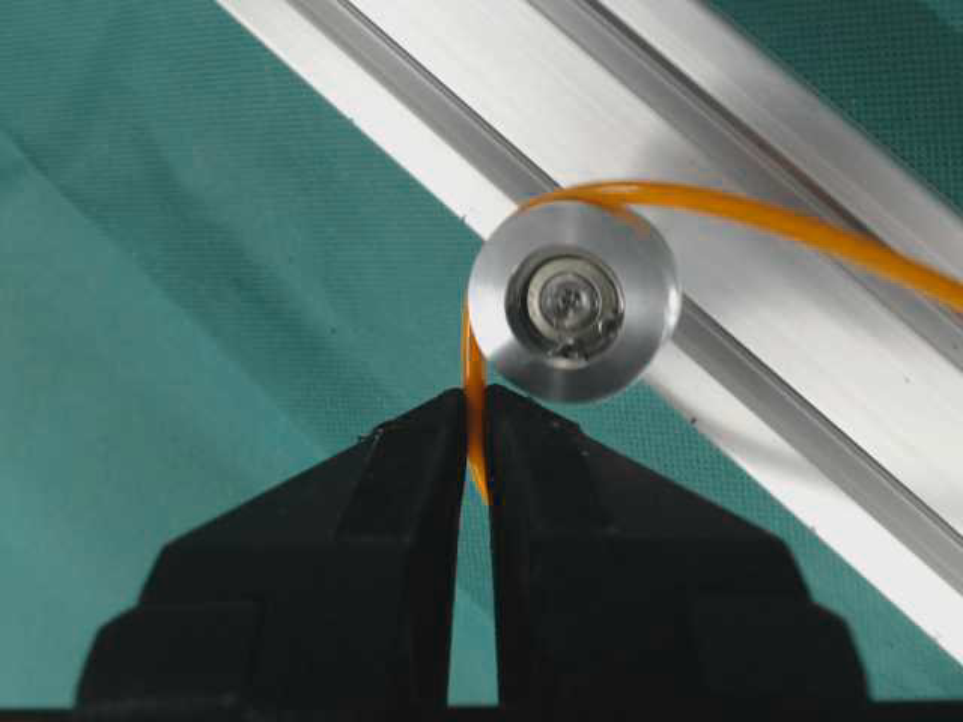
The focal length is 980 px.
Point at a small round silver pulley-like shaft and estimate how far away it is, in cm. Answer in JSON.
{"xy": [574, 285], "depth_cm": 15.0}
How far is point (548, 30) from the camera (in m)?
0.18
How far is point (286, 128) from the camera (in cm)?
23.5
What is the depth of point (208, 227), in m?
0.25
